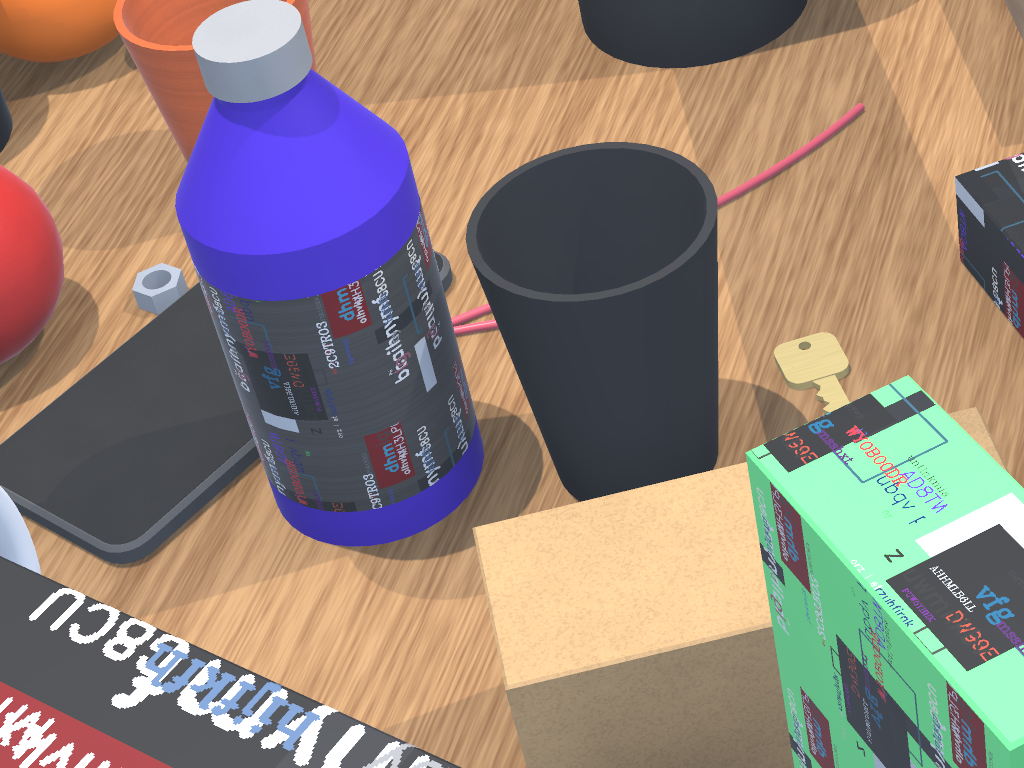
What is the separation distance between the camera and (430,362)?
0.68m

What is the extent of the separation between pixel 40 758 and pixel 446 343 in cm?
33.0

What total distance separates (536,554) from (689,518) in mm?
41

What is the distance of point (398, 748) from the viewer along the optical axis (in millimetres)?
353

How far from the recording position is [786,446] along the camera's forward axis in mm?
452

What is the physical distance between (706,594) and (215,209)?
0.566ft

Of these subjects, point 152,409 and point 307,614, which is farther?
point 152,409

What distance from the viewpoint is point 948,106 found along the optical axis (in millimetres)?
815

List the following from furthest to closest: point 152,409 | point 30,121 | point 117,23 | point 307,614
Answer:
point 30,121 → point 117,23 → point 152,409 → point 307,614

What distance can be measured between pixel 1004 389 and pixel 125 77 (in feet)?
1.30

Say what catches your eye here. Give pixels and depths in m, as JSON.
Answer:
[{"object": "cup", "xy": [616, 347], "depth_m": 0.639}, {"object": "nut", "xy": [158, 287], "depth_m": 0.817}]

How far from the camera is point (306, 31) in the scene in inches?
32.03

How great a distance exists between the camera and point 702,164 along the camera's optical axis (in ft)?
2.68

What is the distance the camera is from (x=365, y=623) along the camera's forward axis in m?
0.68

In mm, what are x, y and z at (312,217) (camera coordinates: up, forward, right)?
(45, 627, -54)

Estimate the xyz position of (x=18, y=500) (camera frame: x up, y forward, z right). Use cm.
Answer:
(-3.7, 73.7, -15.7)

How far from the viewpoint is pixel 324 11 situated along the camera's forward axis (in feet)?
3.08

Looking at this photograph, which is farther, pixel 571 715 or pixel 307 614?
pixel 307 614
